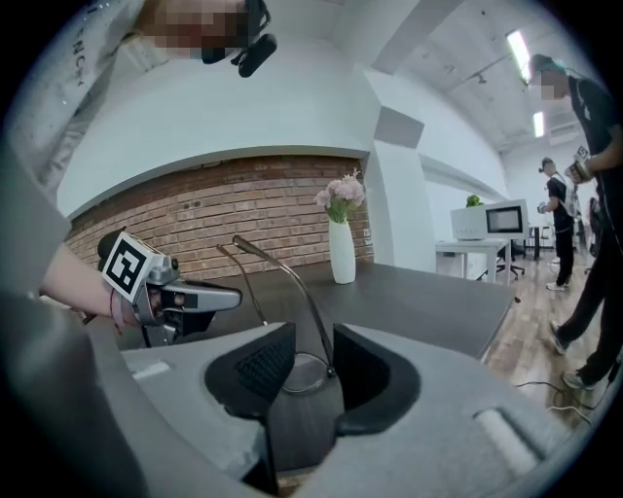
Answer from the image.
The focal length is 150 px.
**Question:** How far away from the viewer does the point at (245,222) sit?
[a] 140.0 inches
[b] 66.0 inches
[c] 31.1 inches
**Answer:** c

**Question:** The point at (255,232) vs the point at (320,298): how much deeper into the scene is the first?
[a] 29.2 inches
[b] 11.1 inches
[c] 6.8 inches
[d] 18.0 inches
**Answer:** d

**Question:** distance camera the point at (335,116)
[a] 16.8 inches
[b] 30.3 inches
**Answer:** b

**Question:** Under 20 inches from the camera, the point at (411,228)?
[a] Yes
[b] No
**Answer:** b

**Question:** Report the depth value at the point at (217,162).
[a] 13.2 inches
[b] 19.5 inches
[c] 28.8 inches
**Answer:** c

**Question:** Find the distance between the point at (245,222) and the point at (335,116).
[a] 189.7 inches
[b] 35.4 inches
[c] 62.0 inches
[d] 108.4 inches
**Answer:** b

